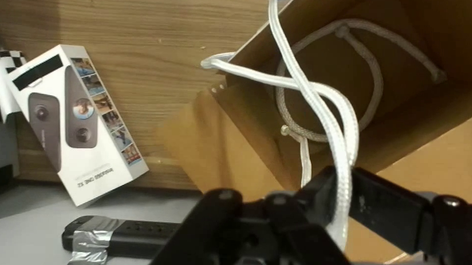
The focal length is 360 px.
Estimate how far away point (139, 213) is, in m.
0.572
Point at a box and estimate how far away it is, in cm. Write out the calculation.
Pixel: (55, 86)
Endpoints: (39, 56), (112, 189)
Apparent size = √((112 - 39)² + (189 - 56)²) = 152 px
Actual size ≈ 22.6 cm
Distance from the camera = focal length × actual size / apparent size = 360 × 22.6 / 152 = 53.5 cm
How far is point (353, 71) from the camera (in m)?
0.554
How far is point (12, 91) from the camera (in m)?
0.551
